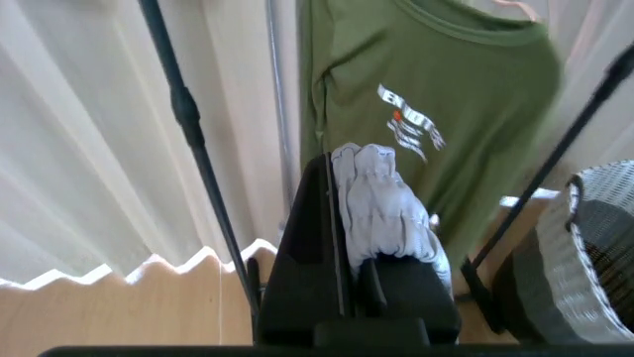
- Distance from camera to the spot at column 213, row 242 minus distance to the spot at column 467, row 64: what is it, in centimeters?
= 79.5
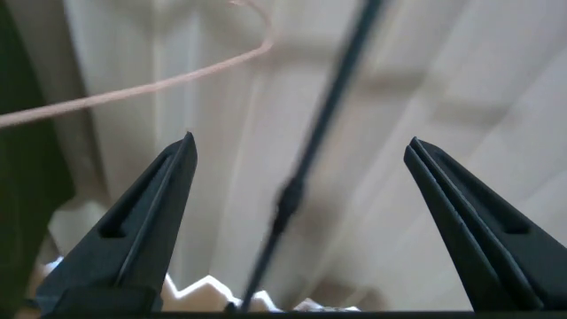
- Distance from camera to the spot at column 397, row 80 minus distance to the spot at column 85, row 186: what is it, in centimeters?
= -20.9
